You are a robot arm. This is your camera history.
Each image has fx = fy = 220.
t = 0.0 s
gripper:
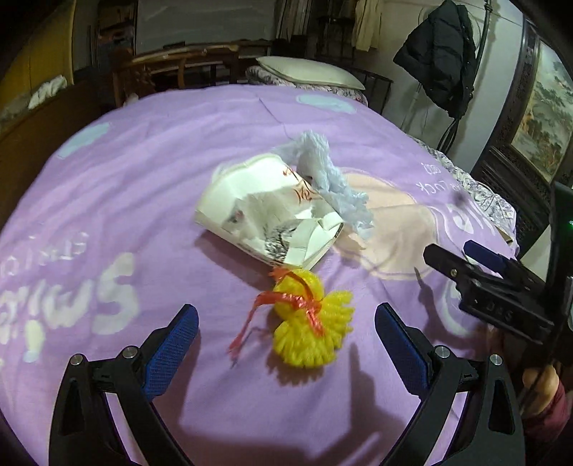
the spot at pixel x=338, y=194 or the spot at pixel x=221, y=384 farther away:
the spot at pixel x=338, y=194
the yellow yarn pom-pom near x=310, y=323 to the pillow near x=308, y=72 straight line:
140.9 cm
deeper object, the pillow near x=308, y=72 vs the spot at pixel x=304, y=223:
the pillow near x=308, y=72
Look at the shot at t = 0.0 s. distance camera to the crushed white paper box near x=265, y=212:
14.2 cm
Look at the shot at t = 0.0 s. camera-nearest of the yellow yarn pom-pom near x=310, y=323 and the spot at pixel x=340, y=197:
the yellow yarn pom-pom near x=310, y=323
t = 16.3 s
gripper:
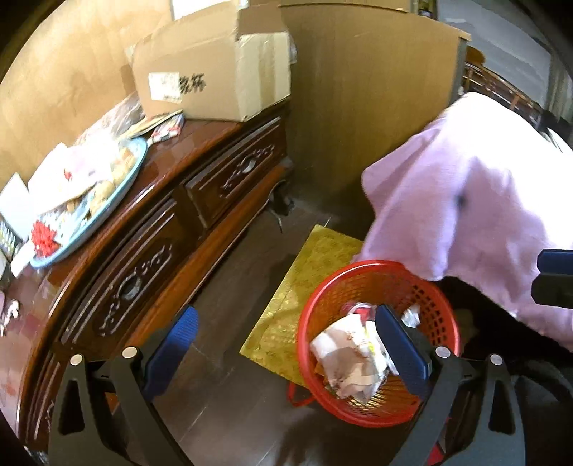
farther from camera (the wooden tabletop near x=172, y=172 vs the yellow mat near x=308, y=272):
the yellow mat
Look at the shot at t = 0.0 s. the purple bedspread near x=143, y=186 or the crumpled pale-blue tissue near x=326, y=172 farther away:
the purple bedspread
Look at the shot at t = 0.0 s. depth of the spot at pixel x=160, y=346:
6.9 cm
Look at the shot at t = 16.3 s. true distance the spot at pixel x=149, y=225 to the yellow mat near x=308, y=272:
32.8 cm
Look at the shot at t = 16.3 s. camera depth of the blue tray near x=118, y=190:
22.4 cm
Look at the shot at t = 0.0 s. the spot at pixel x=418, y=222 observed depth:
21.3 cm
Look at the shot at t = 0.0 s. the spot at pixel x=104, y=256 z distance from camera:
13.6 cm
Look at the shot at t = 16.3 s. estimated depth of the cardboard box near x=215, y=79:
30.8 cm
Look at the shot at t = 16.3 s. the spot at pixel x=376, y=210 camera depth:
31.6 cm
